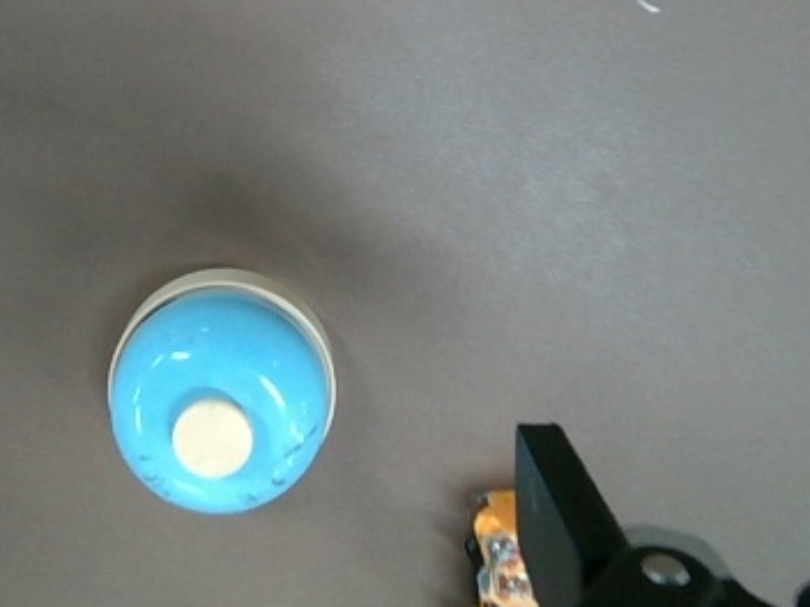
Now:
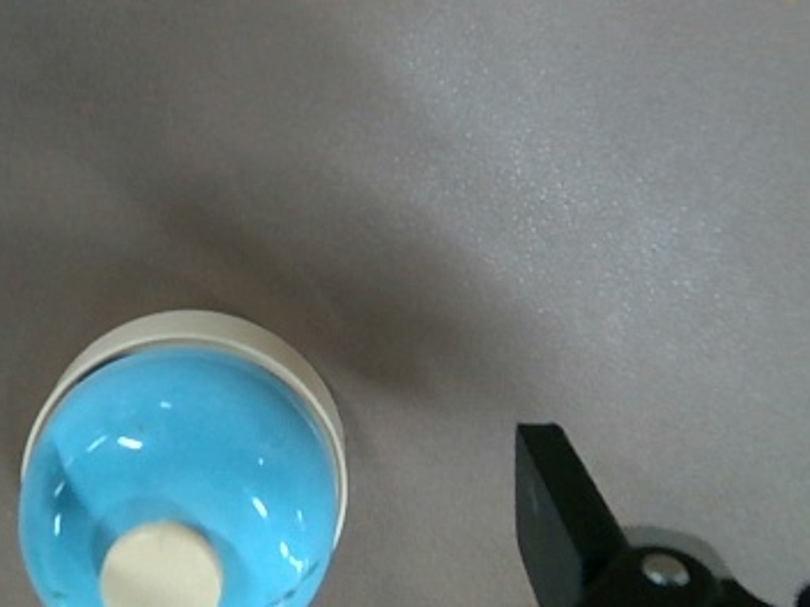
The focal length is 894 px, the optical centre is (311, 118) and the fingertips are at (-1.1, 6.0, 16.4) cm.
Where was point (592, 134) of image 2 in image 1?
[490, 124]
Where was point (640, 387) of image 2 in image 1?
[539, 300]
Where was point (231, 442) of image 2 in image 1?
[252, 352]
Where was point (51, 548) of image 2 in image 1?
[135, 430]
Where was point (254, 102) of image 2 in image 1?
[249, 115]
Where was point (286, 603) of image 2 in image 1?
[297, 454]
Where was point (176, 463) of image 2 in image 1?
[215, 365]
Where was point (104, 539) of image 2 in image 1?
[172, 415]
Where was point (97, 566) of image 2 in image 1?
[169, 433]
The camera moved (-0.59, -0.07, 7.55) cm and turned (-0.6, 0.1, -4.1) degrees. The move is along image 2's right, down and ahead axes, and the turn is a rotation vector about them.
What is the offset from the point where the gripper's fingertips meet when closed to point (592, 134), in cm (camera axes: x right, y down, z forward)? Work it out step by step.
In image 1: (490, 124)
Lens distortion: small
Corrected for the turn = (490, 124) rotated by (0.6, -0.1, 4.1) degrees = (488, 127)
Parallax in x = 488 - 592 = -104 px
Pixels from centre = 488 - 311 = 177 px
Depth = (focal length * move right - pixels from centre * move ahead) / parallax = (894 * (-0.59) - 177 * 7.55) / (-104) = (-527.46 - 1336.35) / (-104) = -1863.81 / (-104) = 17.9 cm
Right of the camera = (x - centre x) * depth / focal length = (592 - 311) * 17.9 / 894 = 5.6 cm
Down from the camera = (y - centre y) * depth / focal length = (134 - 118) * 17.9 / 894 = 0.3 cm
Offset = (right, down, depth) - fingertips = (5.6, 0.3, 17.9) - (-1.1, 6.0, 16.4) = (6.7, -5.7, 1.5) cm
Between the fingers? no
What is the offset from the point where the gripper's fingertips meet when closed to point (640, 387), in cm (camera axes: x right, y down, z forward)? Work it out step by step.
In image 1: (539, 300)
Lens distortion: small
Corrected for the turn = (539, 300) rotated by (0.6, -0.1, 4.1) degrees = (524, 306)
Parallax in x = 524 - 640 = -116 px
Pixels from centre = 524 - 311 = 213 px
Depth = (focal length * move right - pixels from centre * move ahead) / parallax = (894 * (-0.59) - 213 * 7.55) / (-116) = (-527.46 - 1608.15) / (-116) = -2135.61 / (-116) = 18.4 cm
Right of the camera = (x - centre x) * depth / focal length = (640 - 311) * 18.4 / 894 = 6.8 cm
Down from the camera = (y - centre y) * depth / focal length = (387 - 118) * 18.4 / 894 = 5.5 cm
Offset = (right, down, depth) - fingertips = (6.8, 5.5, 18.4) - (-1.1, 6.0, 16.4) = (7.9, -0.5, 2.0) cm
Between the fingers? no
